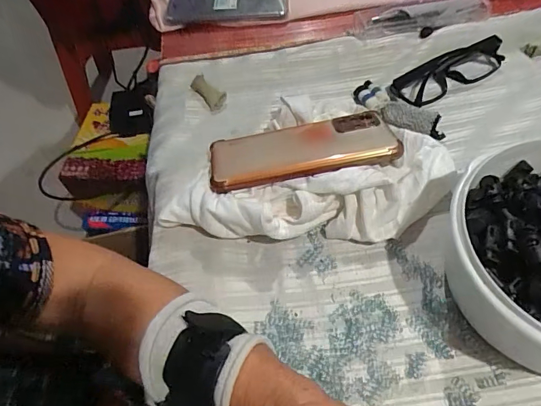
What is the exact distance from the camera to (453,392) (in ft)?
0.904

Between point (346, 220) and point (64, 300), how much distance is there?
0.213 meters

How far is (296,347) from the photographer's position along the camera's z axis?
29.9cm

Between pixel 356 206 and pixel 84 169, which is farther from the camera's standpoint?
pixel 84 169

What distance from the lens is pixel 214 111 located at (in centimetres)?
45.2

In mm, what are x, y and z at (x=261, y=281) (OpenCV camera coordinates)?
(-7, 63, 331)

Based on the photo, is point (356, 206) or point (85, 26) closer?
point (356, 206)

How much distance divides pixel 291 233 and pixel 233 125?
0.158 meters

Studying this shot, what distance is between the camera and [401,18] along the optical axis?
47.8 cm

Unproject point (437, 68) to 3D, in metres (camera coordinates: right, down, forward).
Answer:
(0.178, -0.143, 0.438)

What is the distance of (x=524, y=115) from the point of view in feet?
1.360

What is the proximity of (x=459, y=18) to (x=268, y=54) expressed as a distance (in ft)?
0.766

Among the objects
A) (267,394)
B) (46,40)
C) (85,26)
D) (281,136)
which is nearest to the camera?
(267,394)

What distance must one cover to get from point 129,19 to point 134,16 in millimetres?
15

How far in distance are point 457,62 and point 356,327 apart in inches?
12.34

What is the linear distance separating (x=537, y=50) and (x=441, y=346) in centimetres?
37.0

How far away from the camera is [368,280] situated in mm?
326

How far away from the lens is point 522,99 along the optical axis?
0.426 metres

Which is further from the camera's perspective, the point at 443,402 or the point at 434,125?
the point at 434,125

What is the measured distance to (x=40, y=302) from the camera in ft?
0.858

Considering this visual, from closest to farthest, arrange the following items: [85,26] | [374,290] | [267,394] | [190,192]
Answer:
[267,394] < [374,290] < [190,192] < [85,26]

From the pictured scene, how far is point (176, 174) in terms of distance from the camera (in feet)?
1.289

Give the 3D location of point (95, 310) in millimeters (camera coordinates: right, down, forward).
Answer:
(-115, 71, 271)
